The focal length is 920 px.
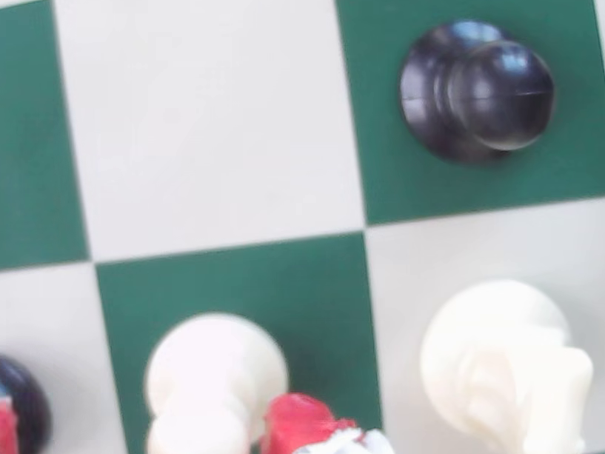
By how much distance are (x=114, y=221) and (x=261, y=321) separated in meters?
0.024

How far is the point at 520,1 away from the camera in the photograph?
0.119 meters

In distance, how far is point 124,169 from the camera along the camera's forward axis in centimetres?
12.3

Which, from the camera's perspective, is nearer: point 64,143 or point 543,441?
point 543,441

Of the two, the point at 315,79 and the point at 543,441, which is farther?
the point at 315,79

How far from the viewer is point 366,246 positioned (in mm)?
124

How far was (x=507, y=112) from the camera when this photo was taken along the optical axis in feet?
0.305

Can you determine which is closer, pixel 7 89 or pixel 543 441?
pixel 543 441

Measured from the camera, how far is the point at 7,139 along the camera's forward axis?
12.3 centimetres

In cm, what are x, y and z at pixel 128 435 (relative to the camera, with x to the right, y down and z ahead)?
(-2.5, 3.0, 12.8)

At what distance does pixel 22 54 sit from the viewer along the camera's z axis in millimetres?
121

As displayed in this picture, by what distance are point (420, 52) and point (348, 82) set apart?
11 mm

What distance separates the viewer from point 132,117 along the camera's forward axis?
0.122 m

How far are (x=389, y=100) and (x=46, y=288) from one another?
5.4cm

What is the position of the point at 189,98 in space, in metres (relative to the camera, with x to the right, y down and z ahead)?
(-0.015, -0.017, 0.121)

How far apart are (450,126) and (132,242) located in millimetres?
46

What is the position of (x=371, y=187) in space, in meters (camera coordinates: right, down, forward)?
(0.009, -0.005, 0.123)

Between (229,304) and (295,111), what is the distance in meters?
0.028

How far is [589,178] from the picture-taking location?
4.81 inches

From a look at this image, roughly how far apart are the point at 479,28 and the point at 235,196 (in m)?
0.040

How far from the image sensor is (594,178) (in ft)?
0.400
